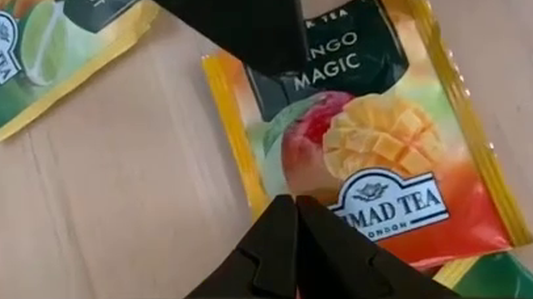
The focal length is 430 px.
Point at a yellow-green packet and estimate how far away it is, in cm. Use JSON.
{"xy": [43, 13], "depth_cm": 14.8}
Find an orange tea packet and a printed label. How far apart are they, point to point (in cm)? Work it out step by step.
Orange tea packet: pixel (355, 131), depth ≈ 11.7 cm
Printed label: pixel (387, 205), depth ≈ 11.2 cm
Difference in the image plane ≈ 2.1 cm
Depth difference = 11.7 - 11.2 = 0.5 cm
Distance = √(difference in the image plane² + depth difference²) = √(2.1² + 0.5²) = 2.2 cm
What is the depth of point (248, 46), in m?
0.089
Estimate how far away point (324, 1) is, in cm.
12.5
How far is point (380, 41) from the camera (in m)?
0.118
